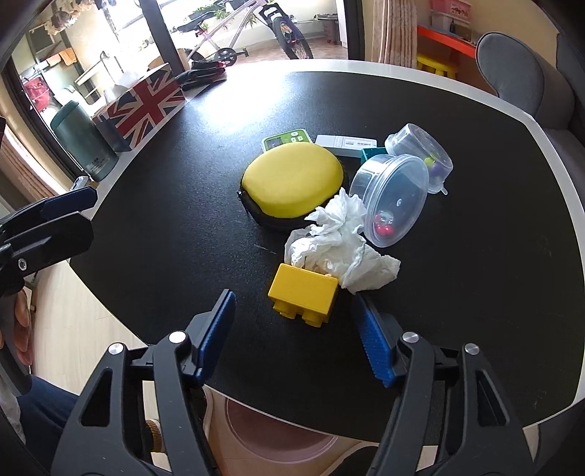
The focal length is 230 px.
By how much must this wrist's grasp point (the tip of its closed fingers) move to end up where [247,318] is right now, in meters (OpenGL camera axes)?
(-0.030, -0.015, -0.006)

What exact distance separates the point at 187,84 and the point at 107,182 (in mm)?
274

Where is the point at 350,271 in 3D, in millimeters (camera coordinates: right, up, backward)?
(28, -16, -105)

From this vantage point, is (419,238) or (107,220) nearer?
(419,238)

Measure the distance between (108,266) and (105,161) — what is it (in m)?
0.22

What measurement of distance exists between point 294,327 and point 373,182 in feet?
0.31

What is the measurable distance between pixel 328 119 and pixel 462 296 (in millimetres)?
218

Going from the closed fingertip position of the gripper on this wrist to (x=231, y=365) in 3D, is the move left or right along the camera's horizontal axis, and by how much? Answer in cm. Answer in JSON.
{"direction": "left", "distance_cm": 3.9}

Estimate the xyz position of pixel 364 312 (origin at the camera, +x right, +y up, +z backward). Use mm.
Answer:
(33, -35, -97)

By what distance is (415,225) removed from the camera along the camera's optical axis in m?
0.15

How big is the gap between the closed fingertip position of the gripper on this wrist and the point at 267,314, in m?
0.02

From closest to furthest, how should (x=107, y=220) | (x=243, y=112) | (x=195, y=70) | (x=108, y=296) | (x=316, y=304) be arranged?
(x=316, y=304), (x=108, y=296), (x=107, y=220), (x=243, y=112), (x=195, y=70)

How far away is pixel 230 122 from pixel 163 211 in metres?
0.15

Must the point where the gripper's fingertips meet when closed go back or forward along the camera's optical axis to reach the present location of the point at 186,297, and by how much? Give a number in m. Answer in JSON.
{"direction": "forward", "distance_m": 0.020}

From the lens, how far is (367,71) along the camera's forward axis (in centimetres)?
30.0

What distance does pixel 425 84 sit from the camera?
10.32 inches

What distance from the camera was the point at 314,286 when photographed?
0.11 metres

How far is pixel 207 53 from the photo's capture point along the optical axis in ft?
3.41

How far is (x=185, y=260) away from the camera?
0.17 metres

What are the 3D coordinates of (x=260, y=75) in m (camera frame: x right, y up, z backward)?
(-0.060, 0.306, -0.345)

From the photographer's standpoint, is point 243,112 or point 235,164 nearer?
point 235,164

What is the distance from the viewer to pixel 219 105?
0.30m

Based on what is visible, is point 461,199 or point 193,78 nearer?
point 461,199

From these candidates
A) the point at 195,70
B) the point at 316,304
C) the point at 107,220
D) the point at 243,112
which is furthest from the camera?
the point at 195,70

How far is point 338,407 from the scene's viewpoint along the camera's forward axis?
0.326ft

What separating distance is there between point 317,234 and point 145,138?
0.37 meters

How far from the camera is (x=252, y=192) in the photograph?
0.15 meters
